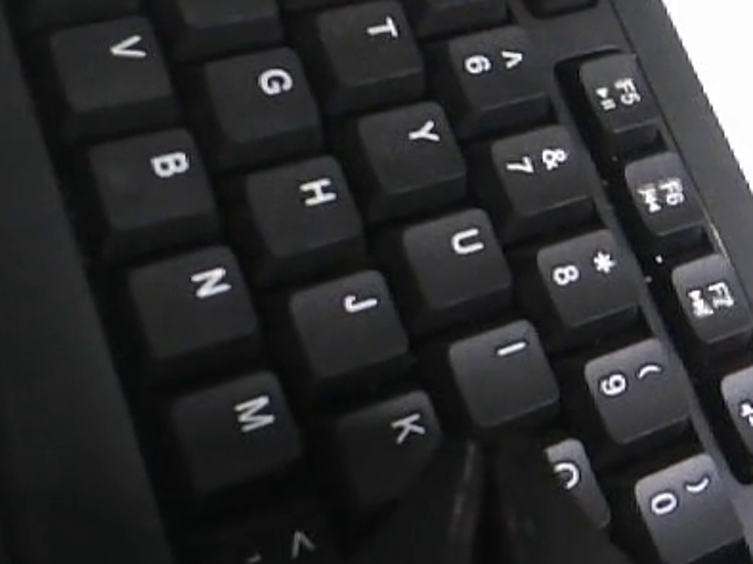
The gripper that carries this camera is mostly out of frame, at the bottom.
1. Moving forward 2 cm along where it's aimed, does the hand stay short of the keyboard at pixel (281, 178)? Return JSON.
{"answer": true}
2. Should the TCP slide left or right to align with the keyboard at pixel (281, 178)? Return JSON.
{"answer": "left"}
